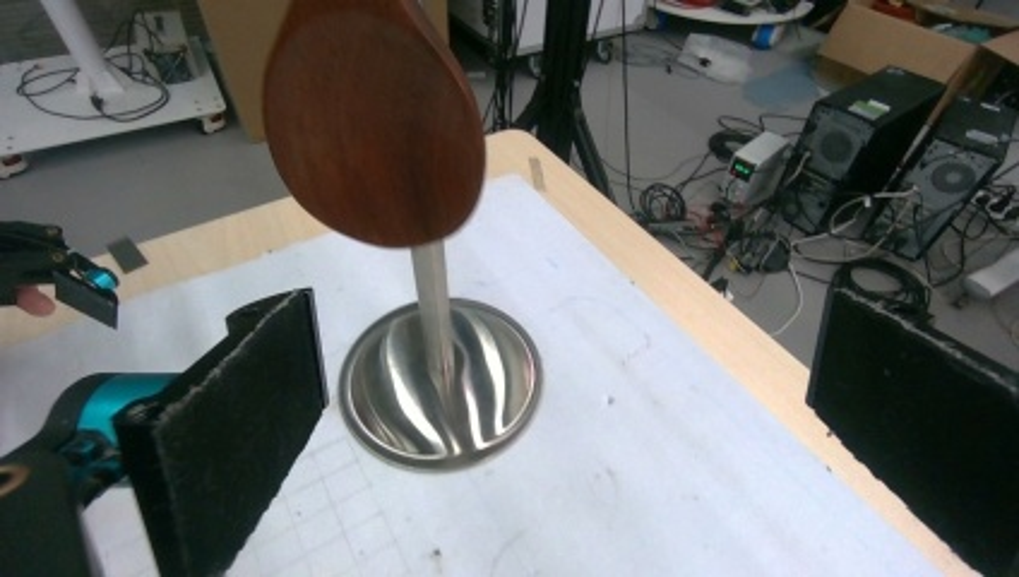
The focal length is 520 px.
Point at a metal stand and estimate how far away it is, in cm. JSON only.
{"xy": [441, 376], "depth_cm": 36.8}
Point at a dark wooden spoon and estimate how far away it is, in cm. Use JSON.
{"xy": [368, 109], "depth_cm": 16.7}
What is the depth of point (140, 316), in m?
0.417
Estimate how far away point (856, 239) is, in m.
1.489
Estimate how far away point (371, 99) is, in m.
0.164
